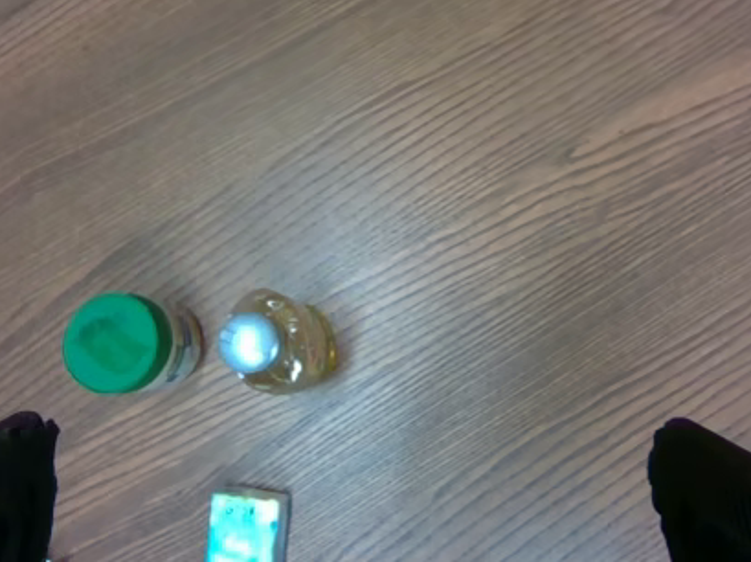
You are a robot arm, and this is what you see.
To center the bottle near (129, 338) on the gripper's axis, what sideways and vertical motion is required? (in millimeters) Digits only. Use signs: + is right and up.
-157, -155

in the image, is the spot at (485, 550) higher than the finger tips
no

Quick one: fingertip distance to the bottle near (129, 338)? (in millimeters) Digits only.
333

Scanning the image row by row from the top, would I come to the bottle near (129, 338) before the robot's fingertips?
yes

